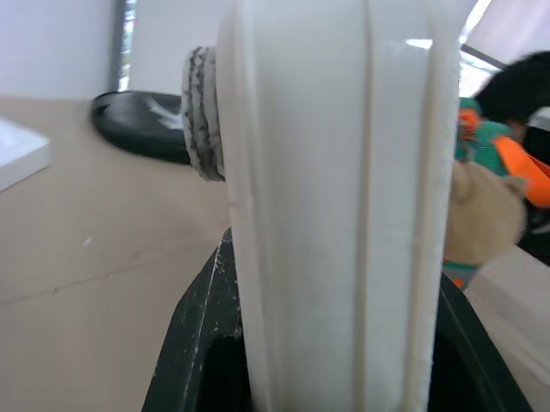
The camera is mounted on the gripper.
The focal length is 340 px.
The distance between the lens and the spot at (201, 149) is 6.5 cm.
A straight line from the spot at (191, 148) to the spot at (193, 120) would be 0.5 cm long.
The picture puts the spot at (317, 335) at a depth of 5.8 cm.
The spot at (193, 120) has a depth from the camera of 6.4 cm.
